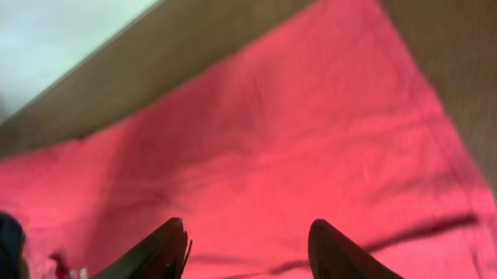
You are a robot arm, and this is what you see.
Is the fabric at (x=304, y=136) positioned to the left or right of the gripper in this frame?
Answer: Right.
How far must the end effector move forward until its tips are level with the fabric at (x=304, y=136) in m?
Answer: 0.173 m or so.
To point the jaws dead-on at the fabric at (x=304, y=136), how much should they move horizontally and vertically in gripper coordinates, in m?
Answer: It's 0.061 m right and 0.037 m down in the gripper's frame.
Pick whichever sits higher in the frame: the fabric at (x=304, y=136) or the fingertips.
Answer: In the frame, the fabric at (x=304, y=136) appears higher than the fingertips.
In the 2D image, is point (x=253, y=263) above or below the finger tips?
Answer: Point (x=253, y=263) appears below the finger tips in the 2D image.
